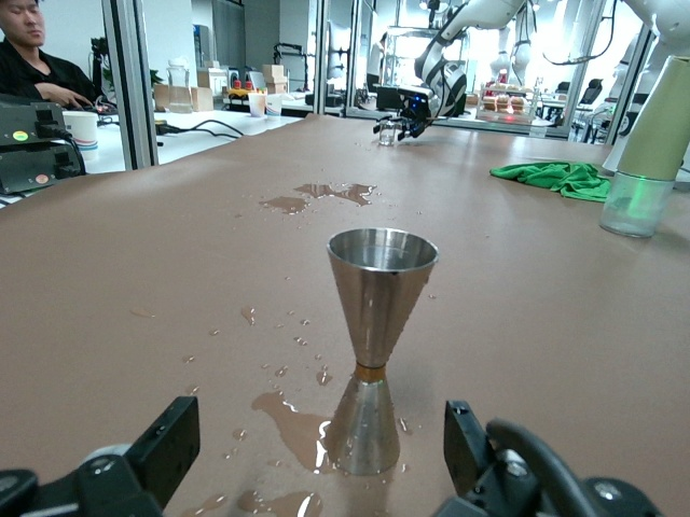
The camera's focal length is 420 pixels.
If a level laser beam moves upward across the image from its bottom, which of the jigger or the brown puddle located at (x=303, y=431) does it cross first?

the brown puddle

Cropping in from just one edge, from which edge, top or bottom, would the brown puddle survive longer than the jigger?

top

